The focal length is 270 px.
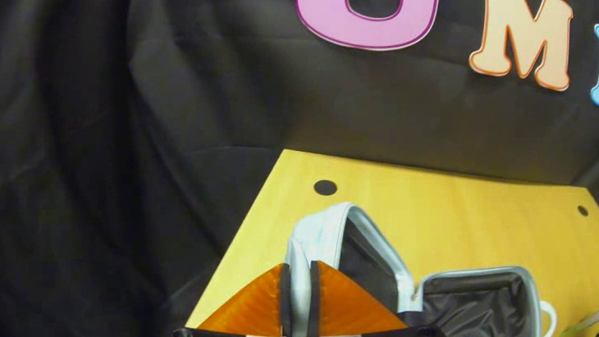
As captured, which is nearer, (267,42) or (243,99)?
(267,42)

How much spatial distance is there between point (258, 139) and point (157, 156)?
0.304 m

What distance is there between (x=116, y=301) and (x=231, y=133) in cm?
63.0

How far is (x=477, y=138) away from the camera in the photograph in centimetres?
55.1

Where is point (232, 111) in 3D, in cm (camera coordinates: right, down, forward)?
(-17.0, -16.1, 63.5)

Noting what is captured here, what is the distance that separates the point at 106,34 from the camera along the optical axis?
0.379 m

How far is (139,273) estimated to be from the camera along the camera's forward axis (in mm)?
612

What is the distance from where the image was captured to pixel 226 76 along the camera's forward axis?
56.9 centimetres

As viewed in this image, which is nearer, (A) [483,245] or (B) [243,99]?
(A) [483,245]

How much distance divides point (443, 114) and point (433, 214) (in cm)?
26.1

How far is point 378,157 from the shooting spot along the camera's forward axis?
2.157 feet

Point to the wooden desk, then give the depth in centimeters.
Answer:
[477, 225], 48.6 centimeters

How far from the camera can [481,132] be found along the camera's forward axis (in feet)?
1.758

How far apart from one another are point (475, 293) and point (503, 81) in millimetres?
508

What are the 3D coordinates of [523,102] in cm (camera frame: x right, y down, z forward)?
(54.7, -17.5, 44.8)

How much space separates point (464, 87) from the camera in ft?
1.545

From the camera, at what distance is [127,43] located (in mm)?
464
